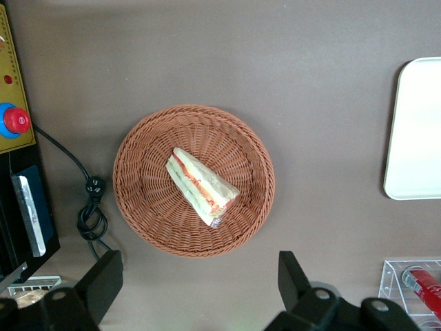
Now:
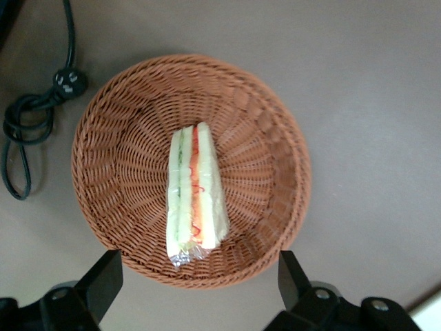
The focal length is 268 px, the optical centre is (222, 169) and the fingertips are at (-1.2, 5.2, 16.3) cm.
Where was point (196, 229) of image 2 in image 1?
[211, 201]
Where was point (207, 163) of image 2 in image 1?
[191, 166]
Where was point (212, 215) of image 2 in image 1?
[214, 188]
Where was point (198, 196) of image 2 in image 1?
[200, 185]
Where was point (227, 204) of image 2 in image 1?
[226, 179]
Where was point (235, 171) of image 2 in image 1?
[213, 158]
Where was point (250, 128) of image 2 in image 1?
[202, 130]
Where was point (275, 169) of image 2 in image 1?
[234, 139]
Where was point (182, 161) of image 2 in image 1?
[180, 176]
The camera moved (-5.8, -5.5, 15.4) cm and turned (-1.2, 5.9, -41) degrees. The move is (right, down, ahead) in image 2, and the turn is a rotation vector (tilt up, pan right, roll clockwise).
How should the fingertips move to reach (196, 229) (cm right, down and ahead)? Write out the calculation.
Match in image 1: (211, 201)
Lens distortion: small
Corrected for the turn = (211, 201) rotated by (1.2, -5.9, 41) degrees = (169, 171)
Disparity in y = 171 - 229 = -58 px
Pixels from centre = 171 - 169 = 2 px
Depth = (focal length * move down - pixels from centre * move ahead) / disparity = (268 * (-5.5) - 2 * 15.4) / (-58) = (-1474 - 30.8) / (-58) = -1504.8 / (-58) = 25.9 cm
Right of the camera = (x - centre x) * depth / focal length = (196 - 222) * 25.9 / 268 = -2.5 cm
Down from the camera = (y - centre y) * depth / focal length = (229 - 169) * 25.9 / 268 = 5.8 cm
From the fingertips = (right, down, depth) - fingertips = (-2.5, 5.8, 25.9) - (-1.2, 5.2, 16.3) = (-1.3, 0.6, 9.6) cm
Would closing now pinch that exact spot? no
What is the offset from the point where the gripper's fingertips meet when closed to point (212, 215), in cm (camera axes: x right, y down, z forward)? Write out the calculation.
Match in image 1: (214, 188)
Lens distortion: small
Corrected for the turn = (214, 188) rotated by (1.2, -5.9, 41) degrees = (180, 163)
Disparity in y = 163 - 215 = -52 px
Pixels from centre = 163 - 169 = -6 px
Depth = (focal length * move down - pixels from centre * move ahead) / disparity = (268 * (-5.5) - (-6) * 15.4) / (-52) = (-1474 - (-92.4)) / (-52) = -1381.6 / (-52) = 26.6 cm
Right of the camera = (x - centre x) * depth / focal length = (212 - 222) * 26.6 / 268 = -1.0 cm
Down from the camera = (y - centre y) * depth / focal length = (215 - 169) * 26.6 / 268 = 4.6 cm
From the fingertips = (right, down, depth) - fingertips = (-1.0, 4.6, 26.6) - (-1.2, 5.2, 16.3) = (0.2, -0.6, 10.3) cm
Would closing now pinch that exact spot? no
